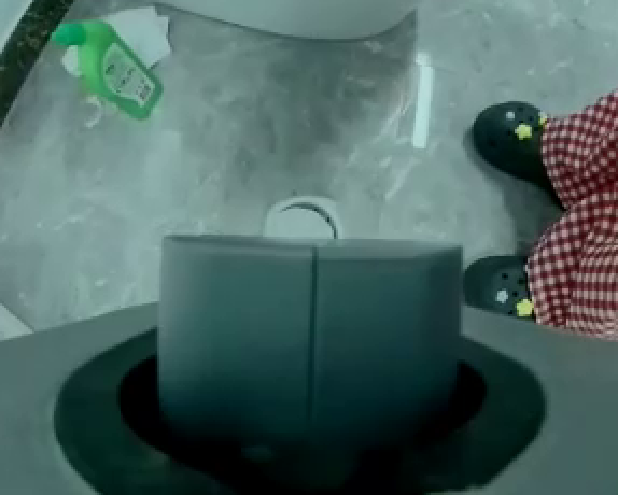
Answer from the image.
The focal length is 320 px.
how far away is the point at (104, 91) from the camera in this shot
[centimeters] 38.3 cm.
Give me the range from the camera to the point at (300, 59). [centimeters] 49.4 cm.
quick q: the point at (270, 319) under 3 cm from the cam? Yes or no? No.
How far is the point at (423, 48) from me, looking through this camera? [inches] 19.2 in.
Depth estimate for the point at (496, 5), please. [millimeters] 481 mm.
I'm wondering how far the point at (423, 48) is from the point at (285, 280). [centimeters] 58.4 cm.
